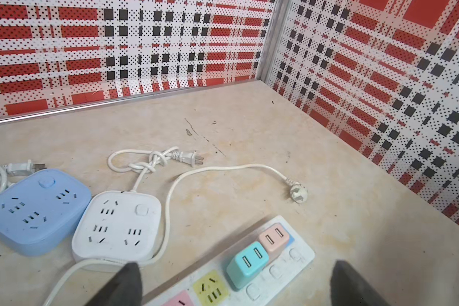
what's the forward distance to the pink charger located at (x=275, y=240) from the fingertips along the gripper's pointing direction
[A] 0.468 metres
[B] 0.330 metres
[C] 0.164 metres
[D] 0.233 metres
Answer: C
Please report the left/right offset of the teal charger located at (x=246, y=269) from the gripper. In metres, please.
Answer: right by 0.014 metres
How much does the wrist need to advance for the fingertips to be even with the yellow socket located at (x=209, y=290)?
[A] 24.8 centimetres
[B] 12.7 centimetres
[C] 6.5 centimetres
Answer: B
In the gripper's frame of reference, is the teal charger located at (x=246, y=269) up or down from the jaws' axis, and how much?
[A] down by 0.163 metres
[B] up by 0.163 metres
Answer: A
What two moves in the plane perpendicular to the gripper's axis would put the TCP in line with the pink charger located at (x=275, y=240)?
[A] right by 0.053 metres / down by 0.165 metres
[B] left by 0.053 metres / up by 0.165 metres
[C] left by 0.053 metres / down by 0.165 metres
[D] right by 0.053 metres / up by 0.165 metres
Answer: A
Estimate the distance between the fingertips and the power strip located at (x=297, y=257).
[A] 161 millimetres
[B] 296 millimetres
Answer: B
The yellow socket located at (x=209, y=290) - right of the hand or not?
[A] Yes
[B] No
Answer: B
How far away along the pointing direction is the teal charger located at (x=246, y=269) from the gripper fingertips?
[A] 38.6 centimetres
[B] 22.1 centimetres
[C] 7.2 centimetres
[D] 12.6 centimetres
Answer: D
